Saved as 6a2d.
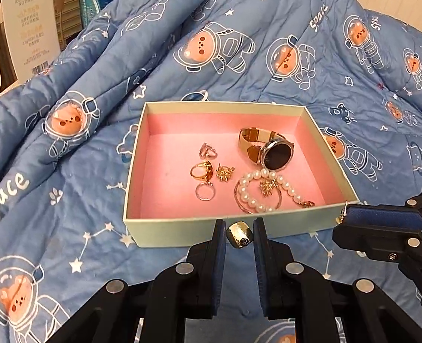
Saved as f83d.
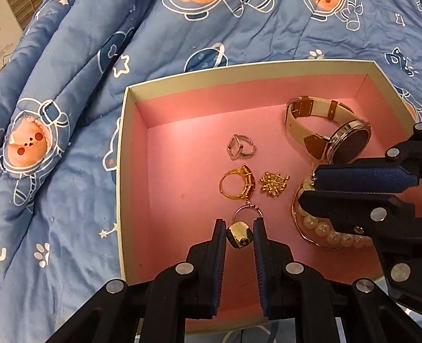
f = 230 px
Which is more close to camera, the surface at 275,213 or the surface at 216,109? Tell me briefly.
The surface at 275,213 sits closer.
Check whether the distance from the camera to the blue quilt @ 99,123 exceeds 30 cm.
no
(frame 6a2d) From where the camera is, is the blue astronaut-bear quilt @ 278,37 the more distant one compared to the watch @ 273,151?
yes
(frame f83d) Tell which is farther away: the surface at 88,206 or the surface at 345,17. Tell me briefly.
the surface at 345,17
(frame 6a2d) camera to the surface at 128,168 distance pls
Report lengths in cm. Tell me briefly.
It's roughly 24.0 cm from the lens.
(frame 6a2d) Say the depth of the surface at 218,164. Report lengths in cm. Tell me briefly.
Its depth is about 25.4 cm.
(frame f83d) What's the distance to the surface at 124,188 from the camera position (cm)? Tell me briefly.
11.5 cm.
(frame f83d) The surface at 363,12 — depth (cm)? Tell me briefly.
Maybe 19.0 cm.
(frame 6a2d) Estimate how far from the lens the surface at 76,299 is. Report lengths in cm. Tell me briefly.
Looks like 14.0 cm.
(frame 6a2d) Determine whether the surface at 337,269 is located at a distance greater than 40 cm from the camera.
no
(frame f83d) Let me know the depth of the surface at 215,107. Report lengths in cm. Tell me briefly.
Around 17.4 cm.
